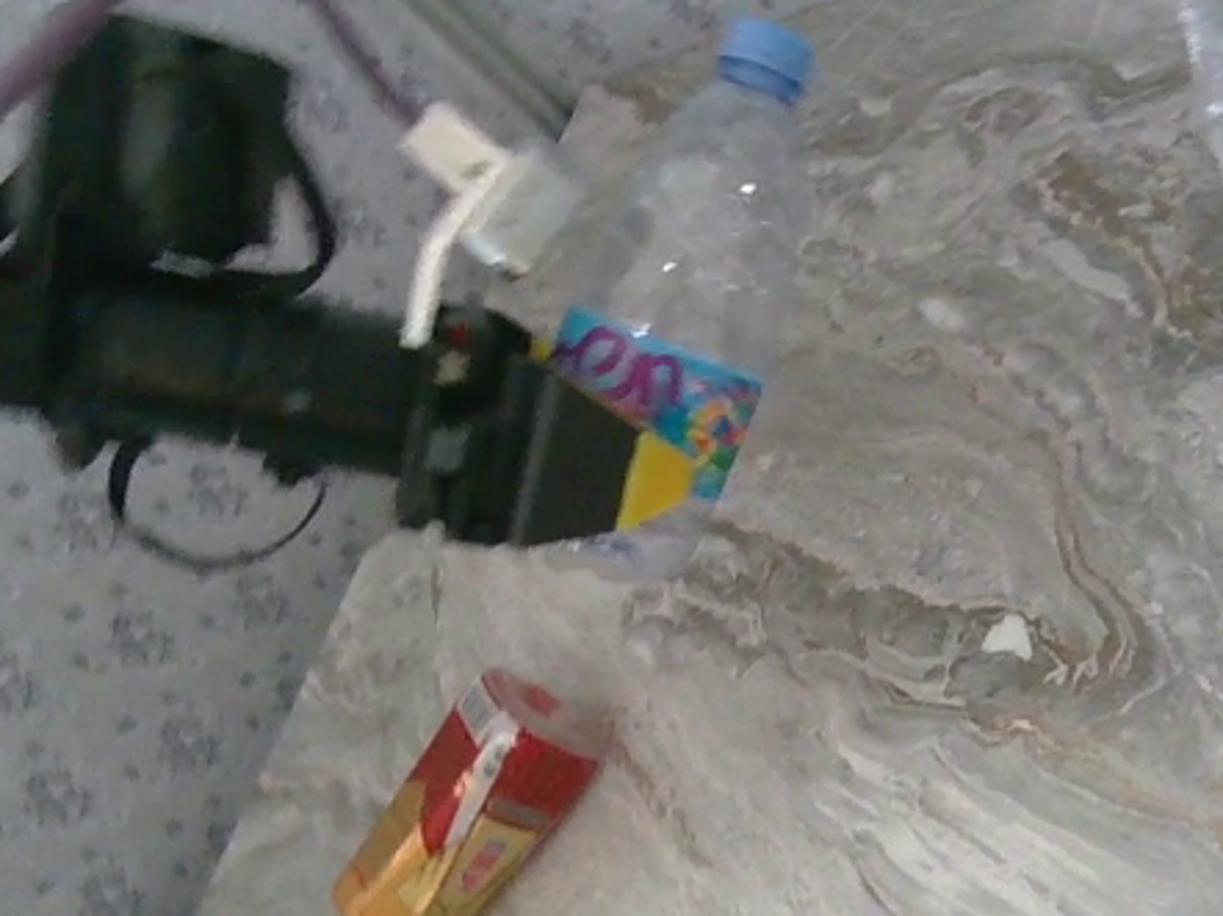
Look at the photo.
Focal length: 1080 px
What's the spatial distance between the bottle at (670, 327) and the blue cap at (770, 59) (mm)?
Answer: roughly 96 mm
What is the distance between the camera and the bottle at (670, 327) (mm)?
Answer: roughly 364 mm
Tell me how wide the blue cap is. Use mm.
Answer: roughly 30 mm
